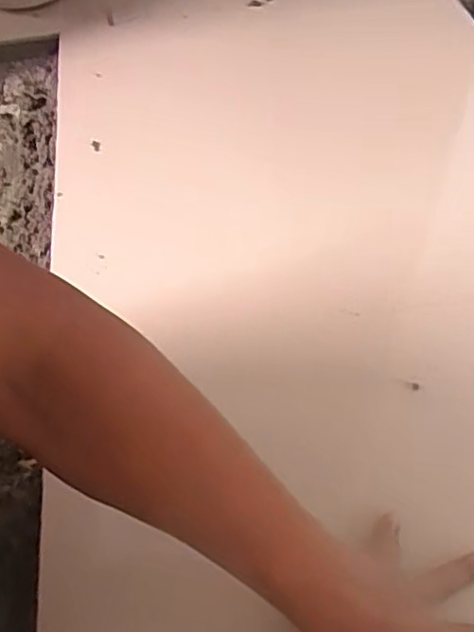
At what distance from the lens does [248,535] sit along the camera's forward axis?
1.141ft

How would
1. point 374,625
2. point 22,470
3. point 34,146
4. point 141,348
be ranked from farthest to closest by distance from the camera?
point 34,146, point 22,470, point 374,625, point 141,348

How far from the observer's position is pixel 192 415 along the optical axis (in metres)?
0.337

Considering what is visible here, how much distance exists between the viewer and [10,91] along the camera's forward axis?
896 mm

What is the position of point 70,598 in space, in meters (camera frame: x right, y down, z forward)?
(-0.189, 0.319, 0.736)

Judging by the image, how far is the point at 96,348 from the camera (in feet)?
1.010

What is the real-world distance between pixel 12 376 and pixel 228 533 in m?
0.141

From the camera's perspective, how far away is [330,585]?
1.233ft

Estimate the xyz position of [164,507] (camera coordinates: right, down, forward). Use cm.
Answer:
(-3.8, 9.9, 33.9)

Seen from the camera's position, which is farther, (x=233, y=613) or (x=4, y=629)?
(x=233, y=613)

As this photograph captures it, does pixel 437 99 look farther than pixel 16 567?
Yes

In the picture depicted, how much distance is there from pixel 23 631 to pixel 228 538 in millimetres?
264

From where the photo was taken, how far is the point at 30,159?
32.19 inches

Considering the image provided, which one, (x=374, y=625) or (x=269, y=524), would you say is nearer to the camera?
(x=269, y=524)

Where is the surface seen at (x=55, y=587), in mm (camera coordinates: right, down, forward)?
(-207, 306, 736)

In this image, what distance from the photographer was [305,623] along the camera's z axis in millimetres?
392

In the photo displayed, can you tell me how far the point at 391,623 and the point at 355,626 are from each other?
2.9 centimetres

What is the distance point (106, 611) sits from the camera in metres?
0.737

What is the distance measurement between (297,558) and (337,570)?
0.106 feet

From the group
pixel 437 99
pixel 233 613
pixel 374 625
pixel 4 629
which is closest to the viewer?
pixel 374 625

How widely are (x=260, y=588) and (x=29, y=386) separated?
18.3 centimetres

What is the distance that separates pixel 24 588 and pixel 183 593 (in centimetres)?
24.9

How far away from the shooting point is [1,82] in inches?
35.44
